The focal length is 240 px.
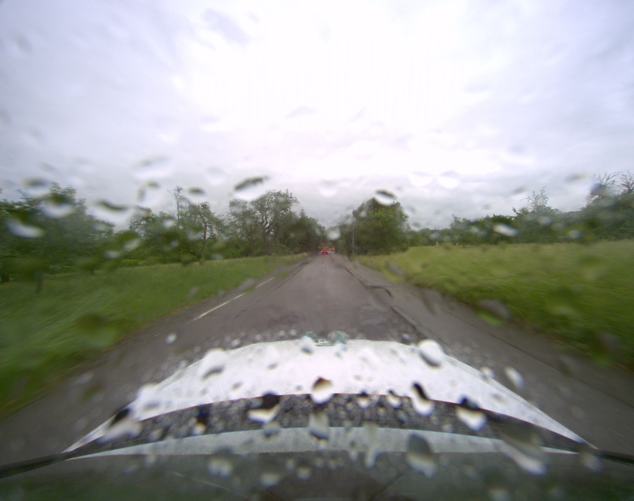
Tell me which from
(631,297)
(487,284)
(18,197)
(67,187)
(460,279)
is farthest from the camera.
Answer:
(67,187)

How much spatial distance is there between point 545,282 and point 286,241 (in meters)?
45.4

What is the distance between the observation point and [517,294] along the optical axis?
175 inches

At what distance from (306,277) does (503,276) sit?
10557 mm

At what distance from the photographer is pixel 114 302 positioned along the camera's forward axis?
5.38m

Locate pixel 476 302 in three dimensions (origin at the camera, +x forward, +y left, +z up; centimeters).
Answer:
(548, -358, -122)

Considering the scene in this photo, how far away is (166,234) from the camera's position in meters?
15.2

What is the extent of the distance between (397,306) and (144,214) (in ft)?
70.5

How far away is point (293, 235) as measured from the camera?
4852 cm

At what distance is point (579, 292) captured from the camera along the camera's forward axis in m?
3.49

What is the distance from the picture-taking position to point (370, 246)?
2894 centimetres

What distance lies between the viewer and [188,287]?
27.2 feet

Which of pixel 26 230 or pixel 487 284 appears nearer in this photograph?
pixel 487 284

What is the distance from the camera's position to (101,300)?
5.75 m

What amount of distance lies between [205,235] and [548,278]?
18.3m

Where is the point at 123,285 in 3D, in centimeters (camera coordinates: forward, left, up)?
(789, 657, -118)

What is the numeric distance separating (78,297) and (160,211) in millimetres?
15742

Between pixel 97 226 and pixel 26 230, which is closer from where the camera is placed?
pixel 26 230

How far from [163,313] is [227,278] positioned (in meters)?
5.52

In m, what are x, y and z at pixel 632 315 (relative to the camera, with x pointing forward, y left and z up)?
(2.82, -3.69, -0.78)

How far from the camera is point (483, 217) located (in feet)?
214

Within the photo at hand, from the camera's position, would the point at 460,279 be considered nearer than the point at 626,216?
Yes

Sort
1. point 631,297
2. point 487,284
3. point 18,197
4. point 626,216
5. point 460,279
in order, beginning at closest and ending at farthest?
point 631,297
point 487,284
point 460,279
point 18,197
point 626,216
